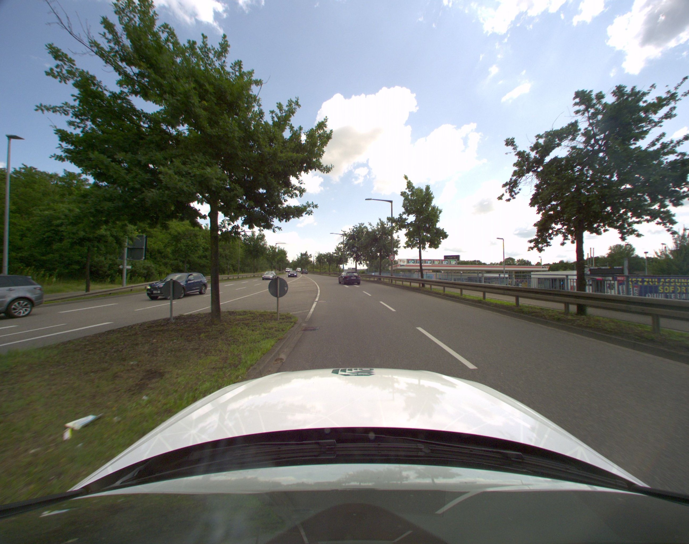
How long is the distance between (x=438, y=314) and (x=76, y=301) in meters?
20.9

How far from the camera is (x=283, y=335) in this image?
5.96 m

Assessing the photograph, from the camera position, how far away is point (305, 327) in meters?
7.46

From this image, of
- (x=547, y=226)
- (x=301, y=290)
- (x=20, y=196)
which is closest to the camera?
(x=547, y=226)

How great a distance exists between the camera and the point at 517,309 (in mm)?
8088

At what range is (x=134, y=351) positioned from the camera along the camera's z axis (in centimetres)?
513

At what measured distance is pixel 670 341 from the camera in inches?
174

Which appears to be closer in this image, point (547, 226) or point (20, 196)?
point (547, 226)

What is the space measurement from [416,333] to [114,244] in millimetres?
24293

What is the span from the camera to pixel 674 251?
72.3ft

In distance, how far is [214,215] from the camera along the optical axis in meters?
7.06

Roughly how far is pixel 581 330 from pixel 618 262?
20177 mm

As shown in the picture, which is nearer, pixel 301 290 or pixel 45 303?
pixel 45 303

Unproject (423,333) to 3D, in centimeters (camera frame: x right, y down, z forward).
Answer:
(183, 155, 640)

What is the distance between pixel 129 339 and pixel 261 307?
6217 millimetres

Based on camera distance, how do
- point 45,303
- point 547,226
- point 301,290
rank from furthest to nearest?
point 301,290
point 45,303
point 547,226

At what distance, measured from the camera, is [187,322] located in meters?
7.63

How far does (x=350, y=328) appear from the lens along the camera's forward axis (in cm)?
732

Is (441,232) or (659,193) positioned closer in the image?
(659,193)

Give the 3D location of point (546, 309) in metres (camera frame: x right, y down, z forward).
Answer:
(6.24, 1.22, 8.16)

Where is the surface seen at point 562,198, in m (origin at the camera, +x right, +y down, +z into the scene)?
(5.92, -1.98, 7.15)

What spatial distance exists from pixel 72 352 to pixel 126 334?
1463mm

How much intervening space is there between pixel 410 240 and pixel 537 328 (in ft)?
45.8
